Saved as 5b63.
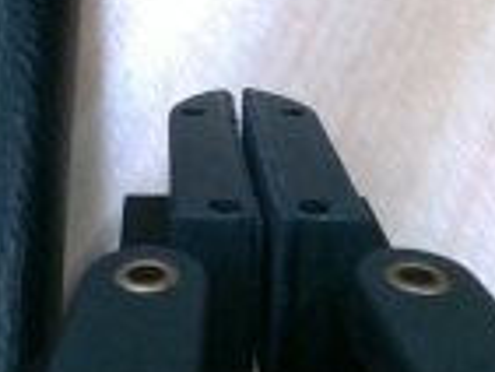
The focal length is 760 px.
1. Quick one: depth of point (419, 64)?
13.1 centimetres
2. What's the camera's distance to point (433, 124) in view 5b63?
12.7 centimetres
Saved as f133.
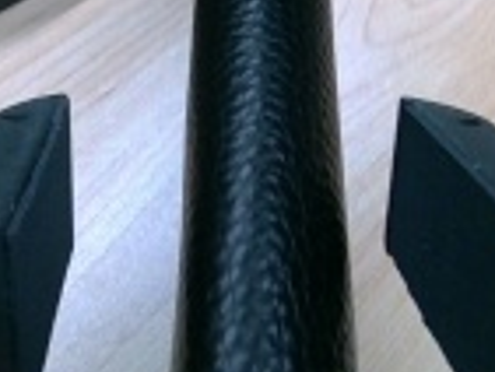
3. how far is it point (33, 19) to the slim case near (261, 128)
16.0 centimetres
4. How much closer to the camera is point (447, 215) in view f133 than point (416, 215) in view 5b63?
2.9 centimetres
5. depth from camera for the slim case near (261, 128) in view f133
9.3 centimetres
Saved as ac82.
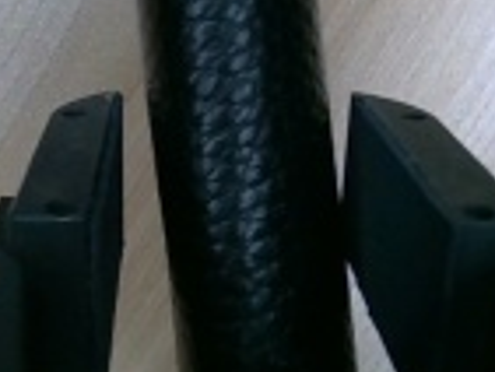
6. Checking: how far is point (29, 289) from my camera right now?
7.6 centimetres
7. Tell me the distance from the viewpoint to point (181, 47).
9.0 centimetres
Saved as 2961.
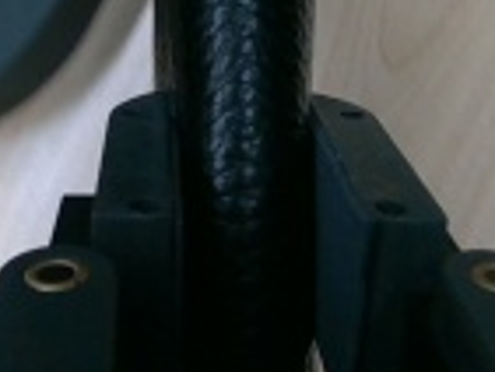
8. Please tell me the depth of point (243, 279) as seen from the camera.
9.3 centimetres
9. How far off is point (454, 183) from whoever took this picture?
22.6 centimetres
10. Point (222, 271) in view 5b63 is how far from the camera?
7.8 centimetres
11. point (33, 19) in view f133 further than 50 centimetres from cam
no
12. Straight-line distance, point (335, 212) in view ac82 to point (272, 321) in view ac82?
1.6 centimetres
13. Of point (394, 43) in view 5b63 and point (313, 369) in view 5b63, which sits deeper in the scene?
point (394, 43) in view 5b63
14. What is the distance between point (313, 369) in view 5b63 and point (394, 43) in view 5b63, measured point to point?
7.0 centimetres
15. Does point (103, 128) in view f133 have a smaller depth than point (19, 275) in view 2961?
no
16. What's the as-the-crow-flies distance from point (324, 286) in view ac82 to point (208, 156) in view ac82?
2.1 centimetres
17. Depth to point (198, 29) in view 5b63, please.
13.3 centimetres
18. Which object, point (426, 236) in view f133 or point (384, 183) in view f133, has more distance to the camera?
point (384, 183) in view f133
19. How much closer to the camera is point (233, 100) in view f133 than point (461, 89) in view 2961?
13.0 centimetres
